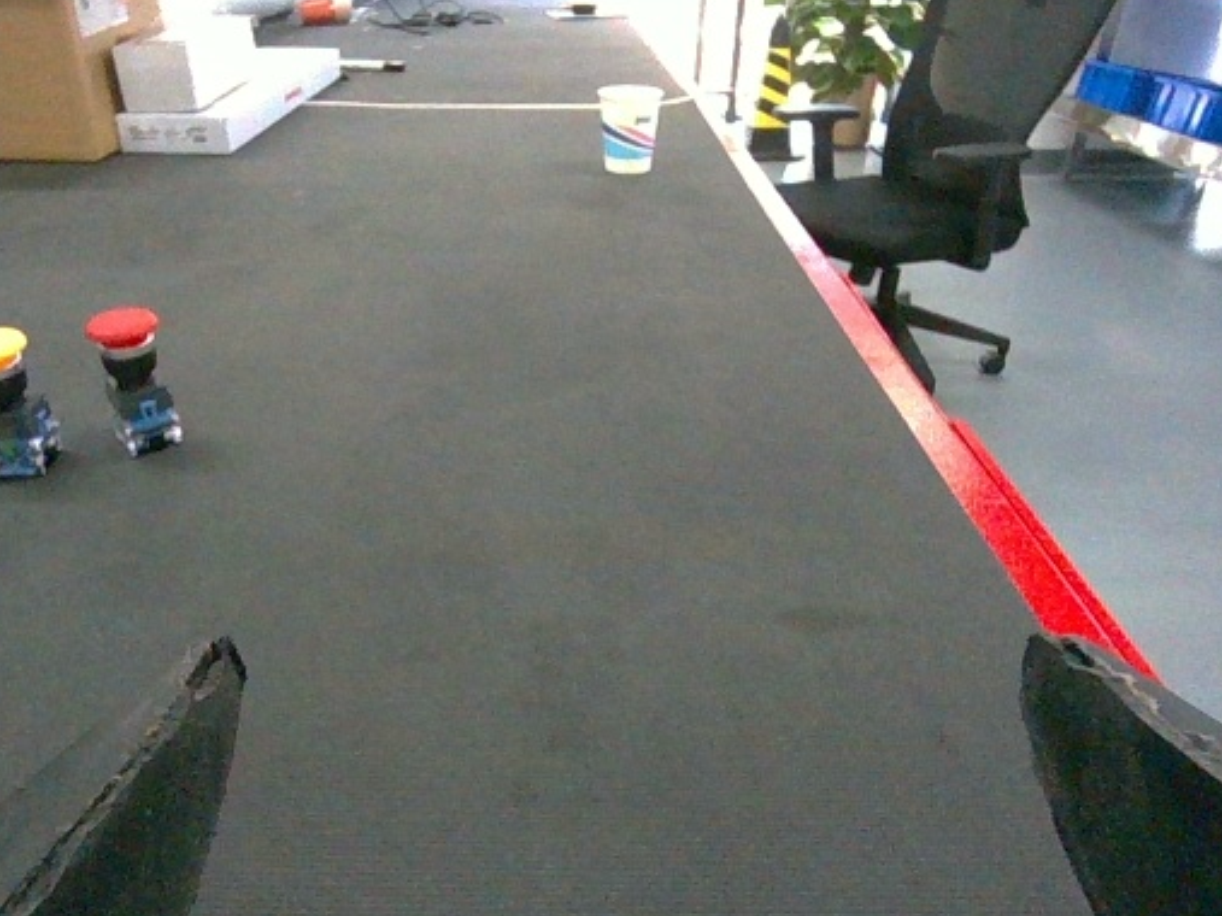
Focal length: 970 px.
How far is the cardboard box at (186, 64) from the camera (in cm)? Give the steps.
True size ≈ 9.9 cm
Edges: (181, 28), (194, 109)
Apparent size = √((194 − 181)² + (109 − 28)²) = 82 px
Depth = focal length × true size ÷ apparent size = 970 × 9.9 ÷ 82 = 117.1 cm
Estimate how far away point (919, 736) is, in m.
0.386
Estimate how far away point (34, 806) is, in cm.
7.4
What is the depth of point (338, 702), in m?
0.398
